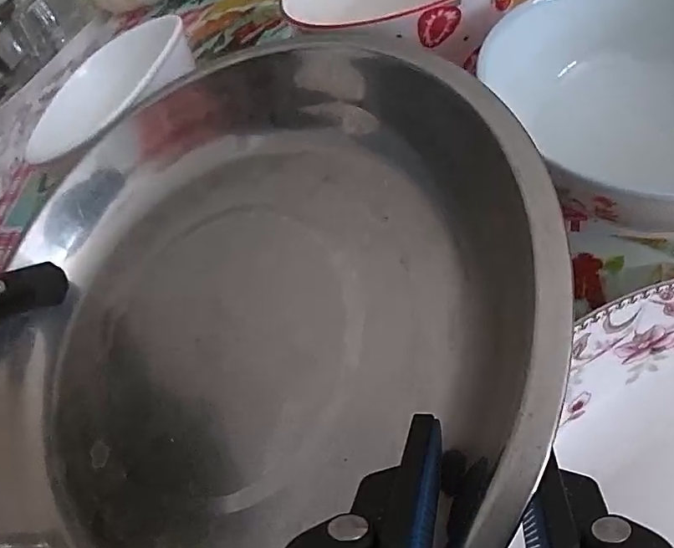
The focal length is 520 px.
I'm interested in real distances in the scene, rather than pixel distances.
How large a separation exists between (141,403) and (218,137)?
0.114 metres

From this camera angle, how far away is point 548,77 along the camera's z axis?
6.78 inches

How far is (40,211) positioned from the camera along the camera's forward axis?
8.43 inches

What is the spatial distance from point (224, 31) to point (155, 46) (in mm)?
96

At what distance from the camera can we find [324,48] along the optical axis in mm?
183

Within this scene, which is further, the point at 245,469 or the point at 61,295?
the point at 61,295

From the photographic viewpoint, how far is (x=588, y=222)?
0.172 meters

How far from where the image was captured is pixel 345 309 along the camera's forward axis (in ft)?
0.534

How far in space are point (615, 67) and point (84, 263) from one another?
0.244 metres

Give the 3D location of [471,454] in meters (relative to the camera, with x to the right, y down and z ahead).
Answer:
(0.032, 0.045, 0.118)

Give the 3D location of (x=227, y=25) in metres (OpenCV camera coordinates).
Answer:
(-0.098, -0.196, 0.376)

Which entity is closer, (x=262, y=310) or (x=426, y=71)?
(x=426, y=71)

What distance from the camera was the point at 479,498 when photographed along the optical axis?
91mm

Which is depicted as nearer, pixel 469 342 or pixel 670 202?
pixel 670 202

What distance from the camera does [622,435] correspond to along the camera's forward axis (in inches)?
4.98

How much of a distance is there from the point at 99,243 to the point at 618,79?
0.764 feet

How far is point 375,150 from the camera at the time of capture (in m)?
0.183

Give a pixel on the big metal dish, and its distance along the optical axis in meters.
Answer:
(262, 309), 0.177 meters
